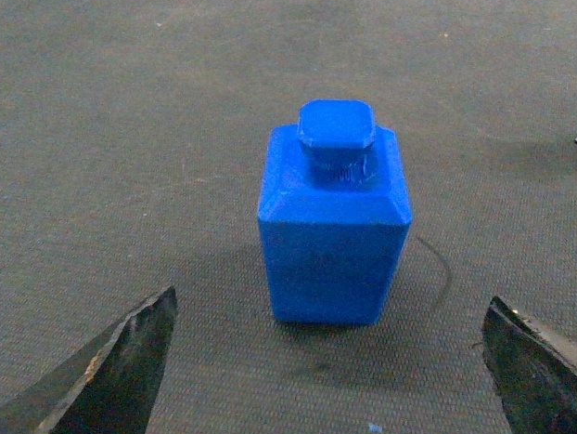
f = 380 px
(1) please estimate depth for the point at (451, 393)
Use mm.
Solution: That's 143mm.
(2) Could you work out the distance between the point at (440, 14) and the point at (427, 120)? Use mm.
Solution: About 230mm, straight-line.
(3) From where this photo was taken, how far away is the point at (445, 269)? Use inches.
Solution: The depth is 7.1in.
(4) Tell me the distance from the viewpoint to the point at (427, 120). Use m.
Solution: It's about 0.271m away.
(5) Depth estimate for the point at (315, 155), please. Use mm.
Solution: The depth is 111mm.
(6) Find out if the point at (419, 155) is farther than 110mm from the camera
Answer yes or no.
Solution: yes
